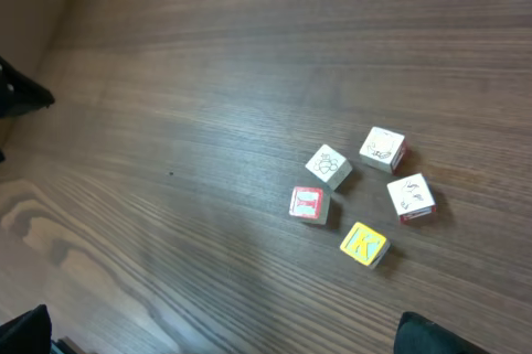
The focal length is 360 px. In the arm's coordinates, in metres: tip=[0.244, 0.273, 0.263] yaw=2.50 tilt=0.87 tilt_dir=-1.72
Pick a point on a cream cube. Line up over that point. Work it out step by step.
Cream cube: pixel (328, 164)
Where the gripper would land: (370, 319)
Offset right in the picture ≈ -0.019 m
Offset up in the picture ≈ 0.142 m
Picture right, in the arm's axes = (cos(yaw), sin(yaw)) = (cos(2.50), sin(2.50)) = (-0.801, 0.598)
Picture up, in the arm's axes = (-sin(yaw), cos(yaw)) = (-0.598, -0.801)
Move = offset right × picture right + offset up × picture up = -0.019 × (-0.801, 0.598) + 0.142 × (-0.598, -0.801) = (-0.070, -0.125) m
New position = tip + move = (0.244, 0.273) + (-0.070, -0.125) = (0.174, 0.148) m
Distance to move = √((-0.070)² + (-0.125)²) = 0.143 m
Already lined up (within 0.02 m)? 0.143 ≥ 0.02, so no
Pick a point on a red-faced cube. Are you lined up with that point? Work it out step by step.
Red-faced cube: pixel (308, 202)
Where the gripper would land: (370, 319)
Offset right in the picture ≈ -0.041 m
Offset up in the picture ≈ 0.108 m
Picture right, in the arm's axes = (cos(yaw), sin(yaw)) = (cos(2.50), sin(2.50)) = (-0.801, 0.598)
Picture up, in the arm's axes = (-sin(yaw), cos(yaw)) = (-0.598, -0.801)
Move = offset right × picture right + offset up × picture up = -0.041 × (-0.801, 0.598) + 0.108 × (-0.598, -0.801) = (-0.032, -0.111) m
New position = tip + move = (0.244, 0.273) + (-0.032, -0.111) = (0.212, 0.162) m
Distance to move = √((-0.032)² + (-0.111)²) = 0.116 m
Lined up (within 0.02 m)? 0.116 ≥ 0.02, so no
